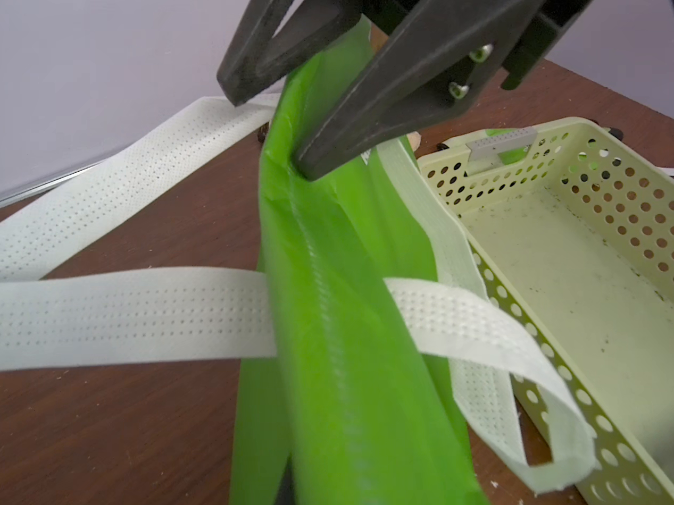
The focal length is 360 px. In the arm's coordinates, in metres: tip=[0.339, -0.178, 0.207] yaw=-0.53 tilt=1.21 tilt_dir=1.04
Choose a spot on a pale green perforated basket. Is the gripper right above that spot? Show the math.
Pale green perforated basket: pixel (667, 312)
Spot straight below the gripper: (311, 424)
Error right in the image: about 0.325 m
Error up in the image: about 0.135 m
Image right, in the arm's axes = (cos(yaw), sin(yaw)) = (cos(-0.53), sin(-0.53)) = (0.863, -0.506)
Image up, in the arm's axes = (-sin(yaw), cos(yaw)) = (0.506, 0.863)
Move = error right * image right + error up * image up = 0.325 * (0.863, -0.506) + 0.135 * (0.506, 0.863) = (0.349, -0.048) m
Goal = tip + move = (0.339, -0.178) + (0.349, -0.048) = (0.688, -0.226) m
Length of the move = sqrt(0.349^2 + (-0.048)^2) = 0.352 m
Lined up (within 0.02 m)? 0.352 >= 0.02, so no
